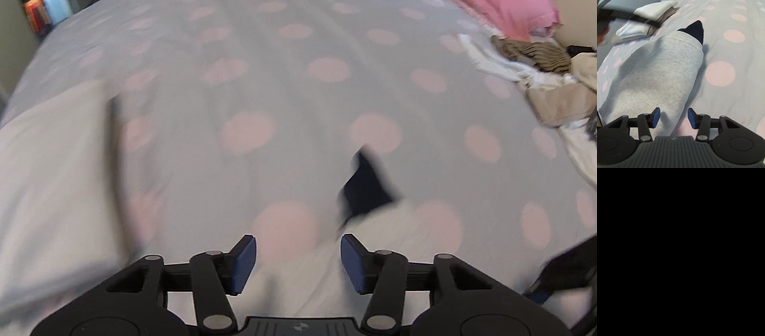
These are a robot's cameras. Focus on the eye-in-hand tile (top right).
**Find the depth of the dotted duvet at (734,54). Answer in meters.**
The dotted duvet at (734,54) is at a depth of 0.219 m.

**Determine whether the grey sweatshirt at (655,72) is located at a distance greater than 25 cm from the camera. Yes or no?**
No

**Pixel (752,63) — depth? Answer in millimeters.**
Relative to the camera, pixel (752,63) sits at a depth of 192 mm.

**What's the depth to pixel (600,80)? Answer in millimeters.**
The range from the camera to pixel (600,80) is 474 mm.

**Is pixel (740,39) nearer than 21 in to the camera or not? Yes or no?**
Yes

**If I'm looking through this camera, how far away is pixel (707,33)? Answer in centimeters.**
Looking through the camera, pixel (707,33) is about 28.5 cm away.

